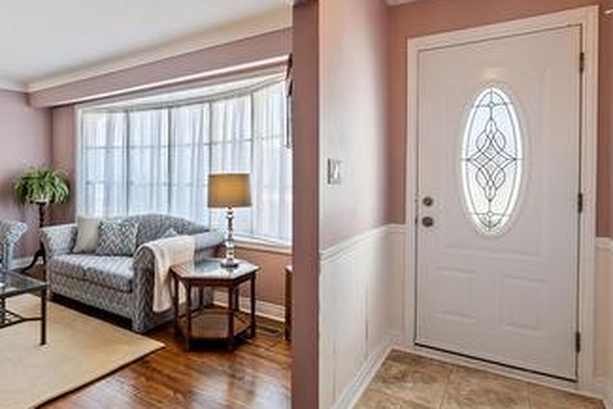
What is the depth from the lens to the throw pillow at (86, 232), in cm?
426.6
